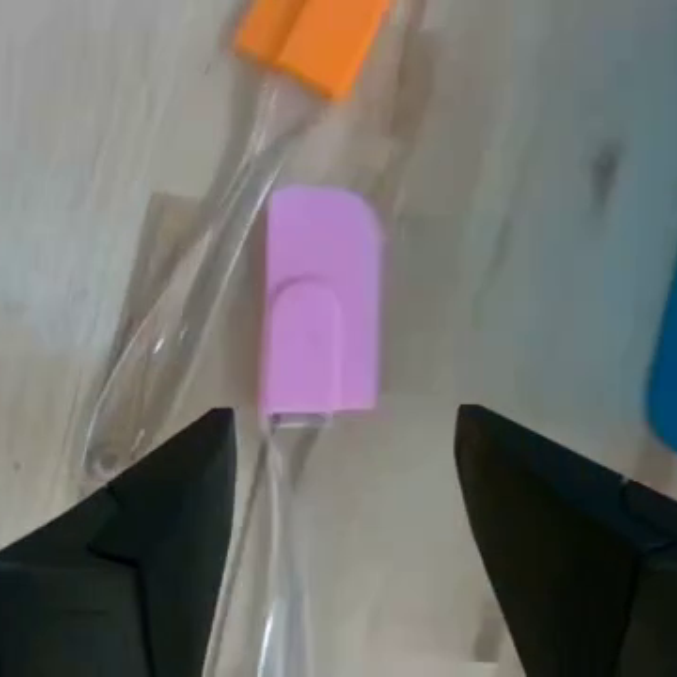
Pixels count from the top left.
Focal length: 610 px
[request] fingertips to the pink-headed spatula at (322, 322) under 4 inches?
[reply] Yes.
